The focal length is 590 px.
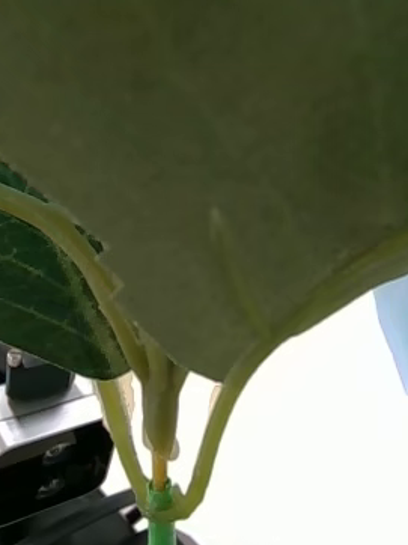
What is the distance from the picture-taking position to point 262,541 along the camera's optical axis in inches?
15.95

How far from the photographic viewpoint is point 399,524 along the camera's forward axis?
0.365 meters

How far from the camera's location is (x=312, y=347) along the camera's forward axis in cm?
52.1

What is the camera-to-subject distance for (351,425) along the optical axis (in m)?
0.438

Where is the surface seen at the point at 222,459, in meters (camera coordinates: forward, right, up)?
(0.479, 0.014, -0.153)

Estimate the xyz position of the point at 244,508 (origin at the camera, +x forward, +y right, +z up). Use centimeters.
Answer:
(43.3, 3.0, -17.4)

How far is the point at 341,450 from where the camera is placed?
426 mm

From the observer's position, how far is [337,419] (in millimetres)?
448

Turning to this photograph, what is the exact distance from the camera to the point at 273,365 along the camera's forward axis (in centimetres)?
53.0

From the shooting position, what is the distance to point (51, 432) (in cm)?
19.4

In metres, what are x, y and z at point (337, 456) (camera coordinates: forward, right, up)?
(0.424, 0.095, -0.132)

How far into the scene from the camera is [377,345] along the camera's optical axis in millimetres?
482
